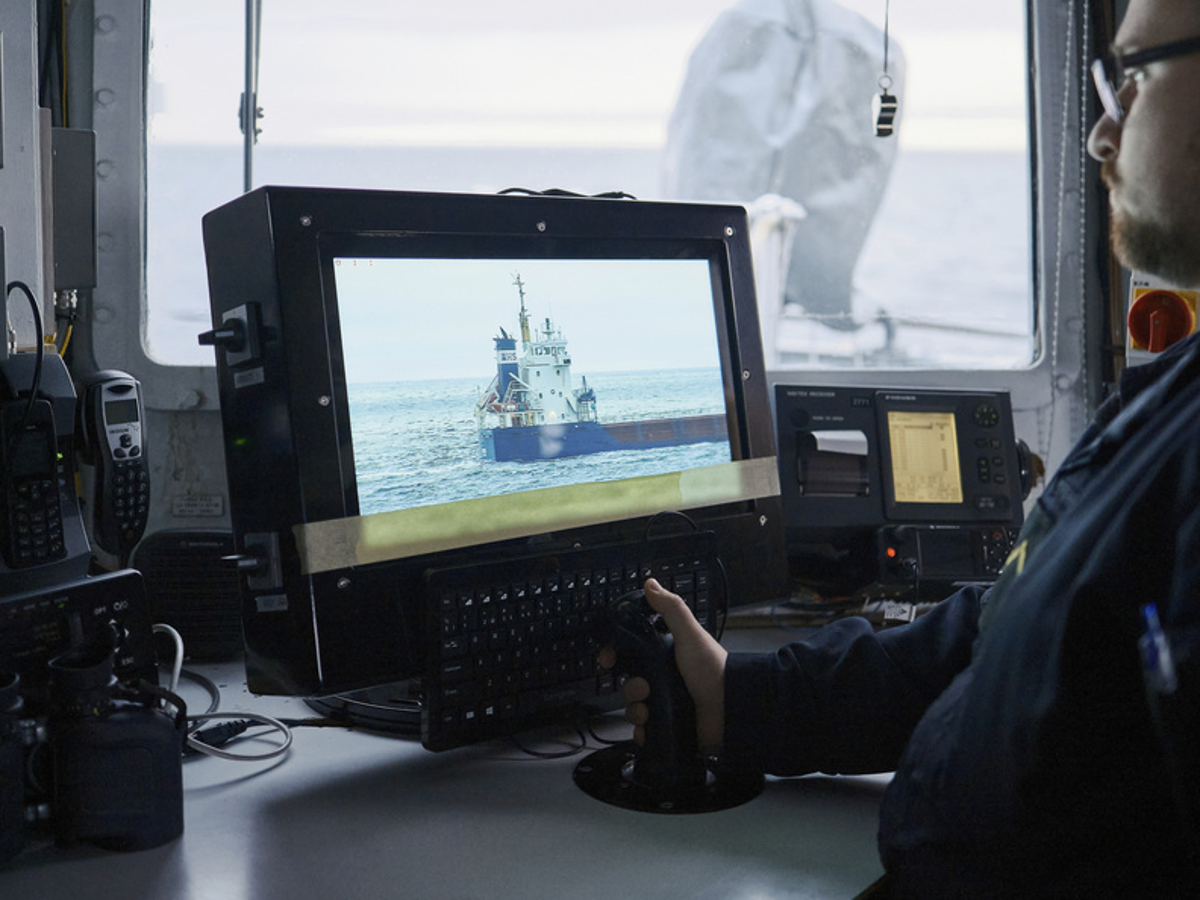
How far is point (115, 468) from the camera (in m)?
1.448
